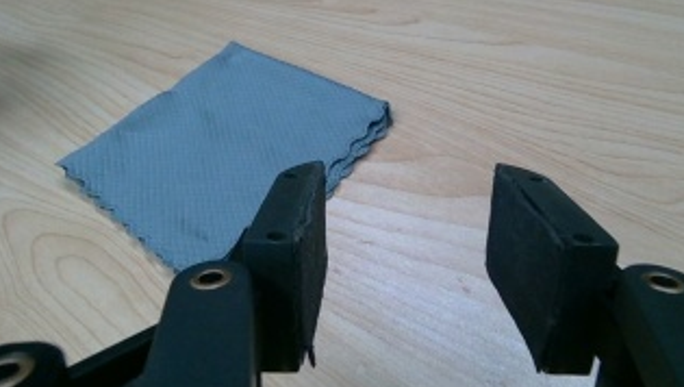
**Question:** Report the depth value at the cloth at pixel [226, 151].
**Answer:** around 9.0 inches

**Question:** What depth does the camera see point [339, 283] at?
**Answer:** around 6.8 inches

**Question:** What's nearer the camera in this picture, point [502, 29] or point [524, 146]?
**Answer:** point [524, 146]

